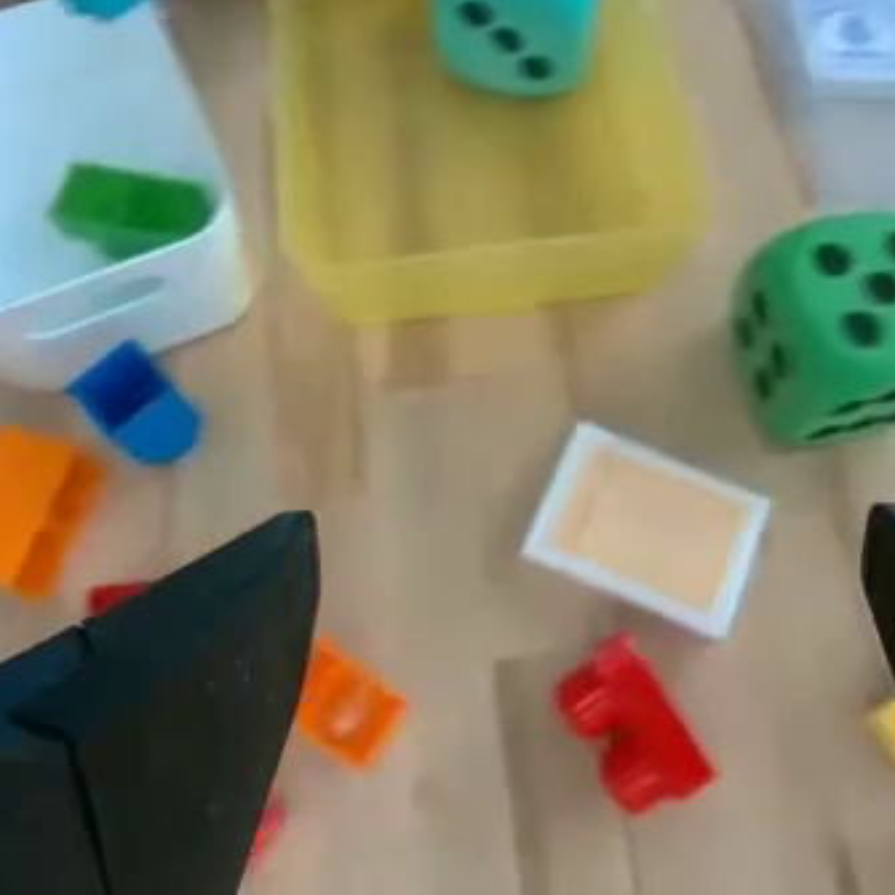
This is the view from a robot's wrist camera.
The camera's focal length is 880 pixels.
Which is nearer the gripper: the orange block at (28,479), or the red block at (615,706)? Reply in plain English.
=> The red block is closer.
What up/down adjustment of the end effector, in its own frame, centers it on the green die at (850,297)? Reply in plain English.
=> In the tool frame, the vertical correction needed to align with the green die at (850,297) is 2.5 cm down.
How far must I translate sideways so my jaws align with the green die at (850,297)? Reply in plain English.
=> Should be 11.7 cm to the right.
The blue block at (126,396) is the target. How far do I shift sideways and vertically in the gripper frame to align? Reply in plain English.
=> The in-plane displacement from the gripper axis to the blue block at (126,396) amounts to 17.8 cm to the left and 6.6 cm down.
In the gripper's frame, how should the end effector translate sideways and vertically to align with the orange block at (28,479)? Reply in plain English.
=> Move 21.8 cm to the left and 9.7 cm down.
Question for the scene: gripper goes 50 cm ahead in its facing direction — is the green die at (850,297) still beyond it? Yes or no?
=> no
